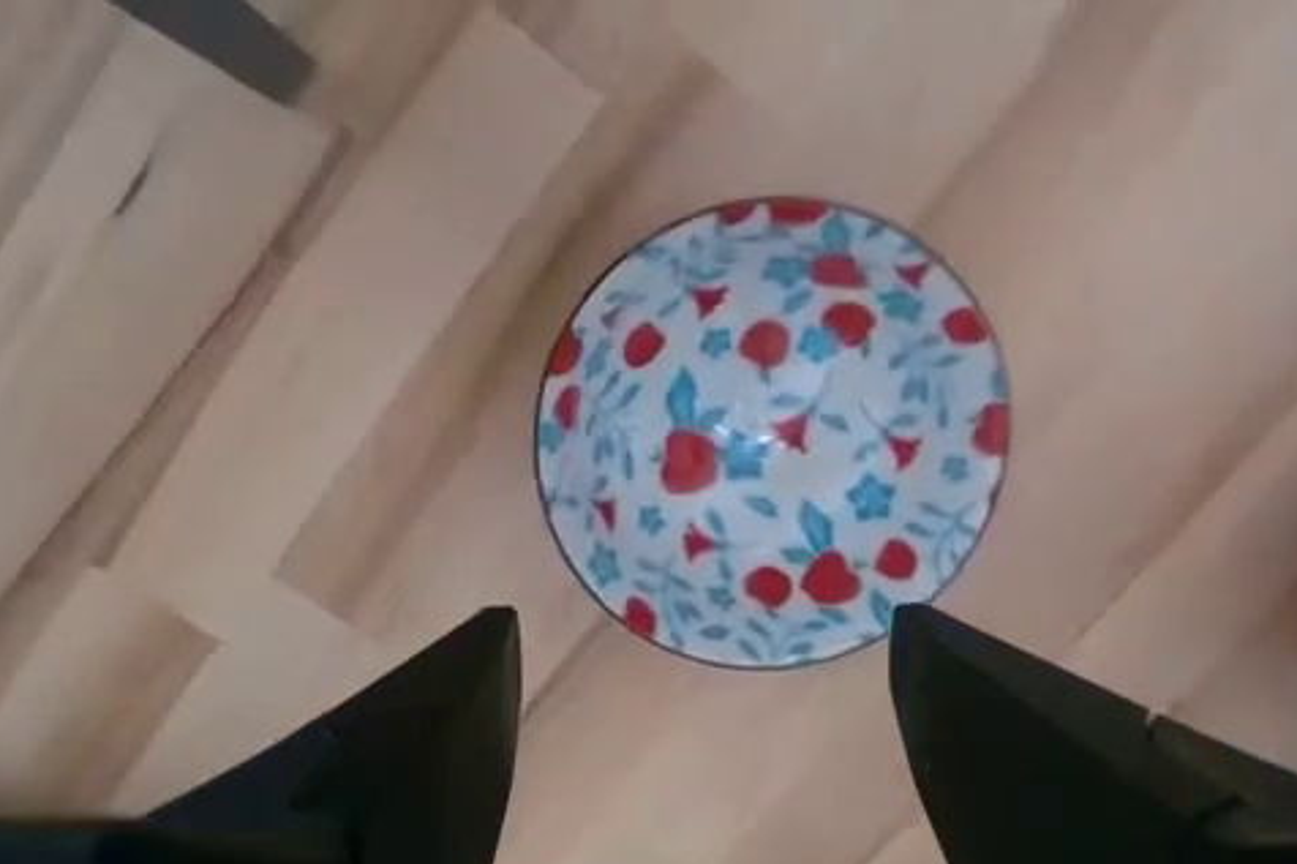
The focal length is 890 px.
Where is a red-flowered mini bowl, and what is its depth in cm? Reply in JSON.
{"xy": [777, 432], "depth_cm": 26.5}
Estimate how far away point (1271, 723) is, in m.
0.313
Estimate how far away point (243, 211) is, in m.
0.250
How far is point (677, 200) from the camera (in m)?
0.256
